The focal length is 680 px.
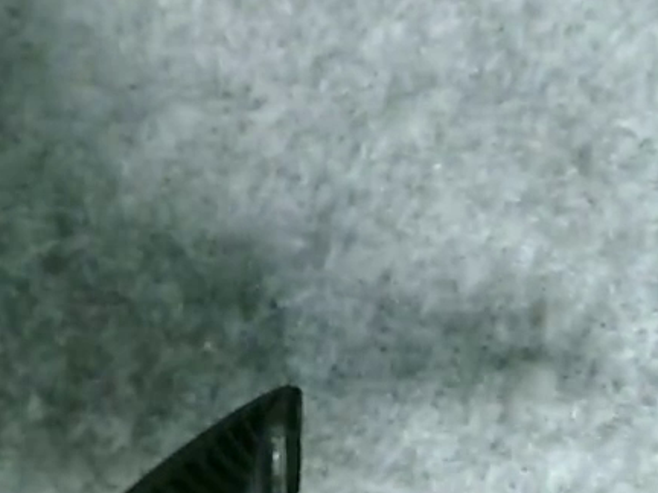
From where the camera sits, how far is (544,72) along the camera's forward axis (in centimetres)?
13.4

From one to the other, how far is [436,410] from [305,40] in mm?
74

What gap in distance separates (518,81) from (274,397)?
76 millimetres

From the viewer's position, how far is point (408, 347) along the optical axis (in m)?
0.130

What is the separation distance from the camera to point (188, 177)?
12.7cm

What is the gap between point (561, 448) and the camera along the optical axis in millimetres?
132

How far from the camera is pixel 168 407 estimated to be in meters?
0.124

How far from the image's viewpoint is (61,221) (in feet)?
0.407

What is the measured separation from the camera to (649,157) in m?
0.135

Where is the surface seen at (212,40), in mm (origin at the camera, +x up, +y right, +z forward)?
(37, -21, 128)

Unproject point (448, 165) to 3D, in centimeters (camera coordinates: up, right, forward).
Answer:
(1.6, 2.3, 13.2)

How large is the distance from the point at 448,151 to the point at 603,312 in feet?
0.146

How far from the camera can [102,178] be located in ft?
0.411

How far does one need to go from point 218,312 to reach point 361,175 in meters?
0.037

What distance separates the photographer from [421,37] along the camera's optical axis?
13.2 centimetres

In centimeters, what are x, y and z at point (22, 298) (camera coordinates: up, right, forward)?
(-0.9, -5.4, 12.3)

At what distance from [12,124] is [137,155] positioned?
22 millimetres

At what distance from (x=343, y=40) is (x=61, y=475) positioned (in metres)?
0.094
